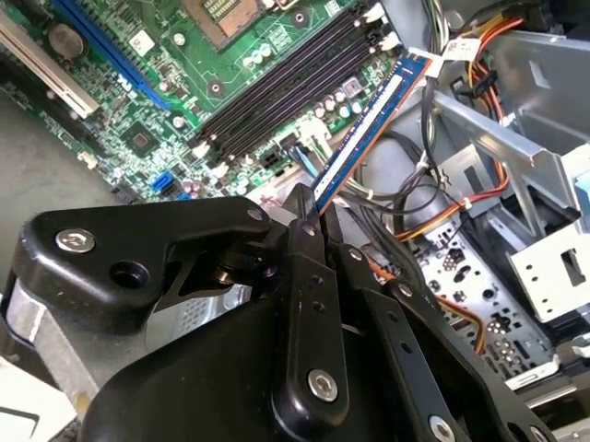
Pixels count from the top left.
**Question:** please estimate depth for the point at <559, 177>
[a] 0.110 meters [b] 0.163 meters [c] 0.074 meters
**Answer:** [b] 0.163 meters

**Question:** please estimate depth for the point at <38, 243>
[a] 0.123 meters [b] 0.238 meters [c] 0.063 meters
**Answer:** [c] 0.063 meters

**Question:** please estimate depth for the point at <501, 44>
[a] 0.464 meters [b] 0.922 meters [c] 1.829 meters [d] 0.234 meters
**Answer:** [d] 0.234 meters

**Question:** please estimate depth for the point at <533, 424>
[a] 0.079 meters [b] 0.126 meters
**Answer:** [a] 0.079 meters

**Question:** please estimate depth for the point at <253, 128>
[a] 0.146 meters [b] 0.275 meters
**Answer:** [b] 0.275 meters

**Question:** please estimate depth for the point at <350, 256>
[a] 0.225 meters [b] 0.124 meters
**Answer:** [b] 0.124 meters

